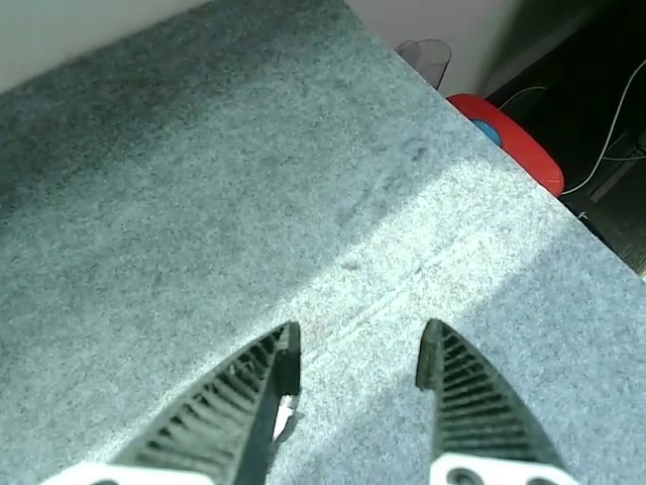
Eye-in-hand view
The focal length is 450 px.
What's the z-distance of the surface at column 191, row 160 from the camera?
33.8cm.
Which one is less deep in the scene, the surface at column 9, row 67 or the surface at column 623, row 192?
The surface at column 9, row 67.
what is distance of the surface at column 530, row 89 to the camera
120.5cm.
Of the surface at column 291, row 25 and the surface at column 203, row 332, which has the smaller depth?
The surface at column 203, row 332.
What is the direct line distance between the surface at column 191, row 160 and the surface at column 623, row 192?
116.3cm.
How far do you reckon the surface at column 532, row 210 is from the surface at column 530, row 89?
100.5cm.
